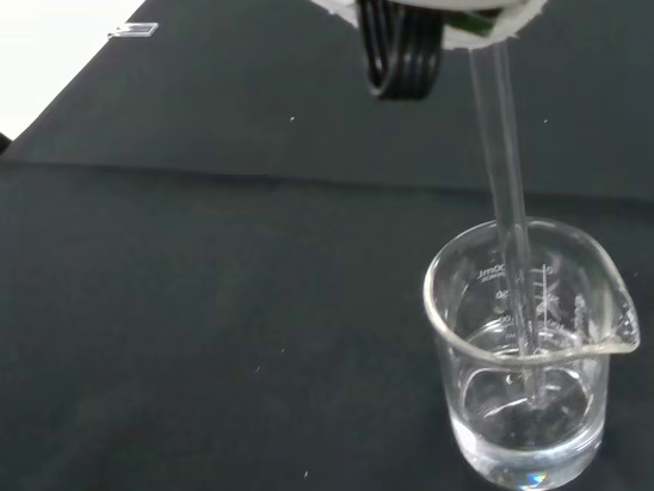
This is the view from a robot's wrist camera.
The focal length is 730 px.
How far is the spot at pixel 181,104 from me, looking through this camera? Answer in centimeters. 57.4
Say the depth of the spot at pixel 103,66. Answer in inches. 25.3
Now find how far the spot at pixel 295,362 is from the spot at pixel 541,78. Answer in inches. 10.6
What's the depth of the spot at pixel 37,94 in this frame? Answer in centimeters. 207.4
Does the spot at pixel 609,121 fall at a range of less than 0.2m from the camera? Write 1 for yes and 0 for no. 0
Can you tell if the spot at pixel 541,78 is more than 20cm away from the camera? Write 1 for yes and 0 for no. 1
